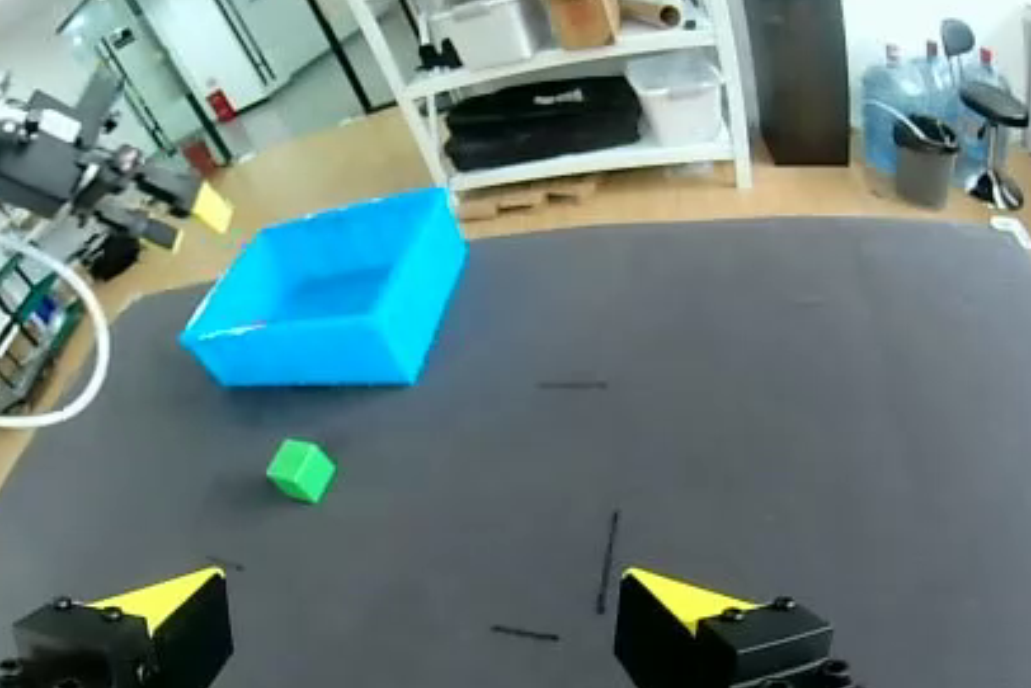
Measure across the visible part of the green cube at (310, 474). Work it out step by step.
True span ~ 4.6 cm
Opposite edges: (272, 455), (332, 485)
Span in the image = sqrt((332 - 272)**2 + (485 - 455)**2) = 67 px
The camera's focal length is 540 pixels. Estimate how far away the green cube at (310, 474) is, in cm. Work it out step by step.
Depth = focal length * true span / span in the image = 540 * 4.6 / 67 = 37.1 cm
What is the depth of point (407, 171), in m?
2.48
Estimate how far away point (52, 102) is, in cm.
24.6
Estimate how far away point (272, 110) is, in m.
3.67
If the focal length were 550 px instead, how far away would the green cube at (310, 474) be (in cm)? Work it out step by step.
Depth = focal length * true span / span in the image = 550 * 4.6 / 67 = 37.8 cm
